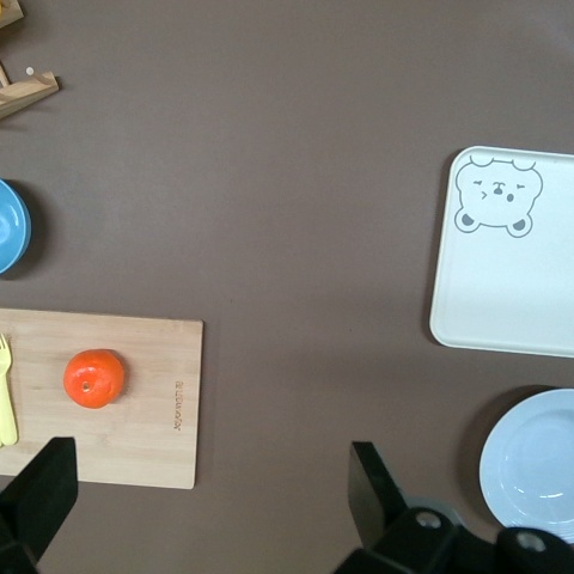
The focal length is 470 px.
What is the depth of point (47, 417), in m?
0.640
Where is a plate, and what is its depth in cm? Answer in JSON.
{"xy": [551, 457], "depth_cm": 64.2}
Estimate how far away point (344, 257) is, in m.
0.624
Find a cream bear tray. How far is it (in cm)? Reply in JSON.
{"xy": [530, 269], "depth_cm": 61.9}
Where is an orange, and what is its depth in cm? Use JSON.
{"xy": [93, 373], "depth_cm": 57.5}
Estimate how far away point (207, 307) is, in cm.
63.3
